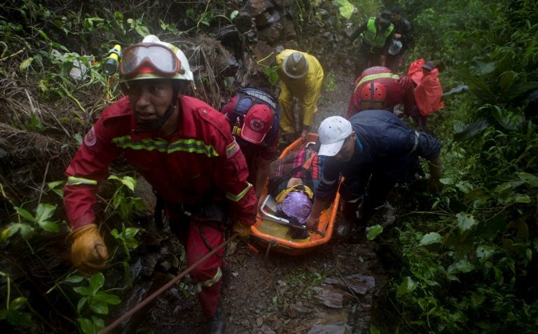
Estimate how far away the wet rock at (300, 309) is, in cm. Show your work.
Edge pixels: (290, 303), (309, 312)
Real span ≈ 19.3 cm
Span in pixels = √((309 − 290)² + (312 − 303)²) = 21 px
Focal length ≈ 310 px
Depth = focal length × real span ÷ span in pixels = 310 × 19.3 ÷ 21 = 284.9 cm
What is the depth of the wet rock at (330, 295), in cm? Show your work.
Edge pixels: (313, 293), (343, 299)
Real span ≈ 29.1 cm
Span in pixels = √((343 − 313)² + (299 − 293)²) = 31 px
Depth = focal length × real span ÷ span in pixels = 310 × 29.1 ÷ 31 = 291.0 cm
